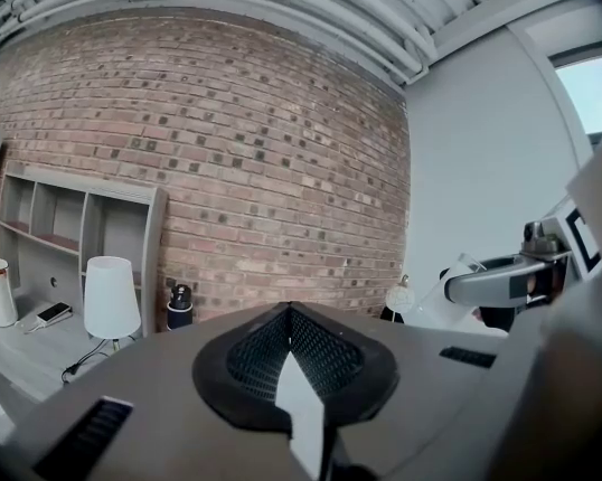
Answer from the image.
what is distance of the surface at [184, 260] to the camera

0.559 meters

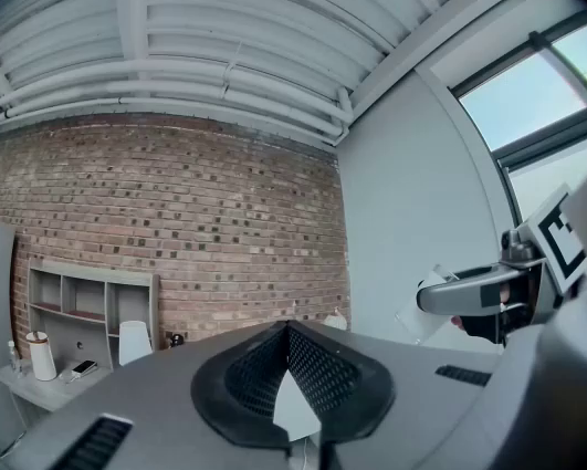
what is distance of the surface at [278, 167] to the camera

1.273 meters

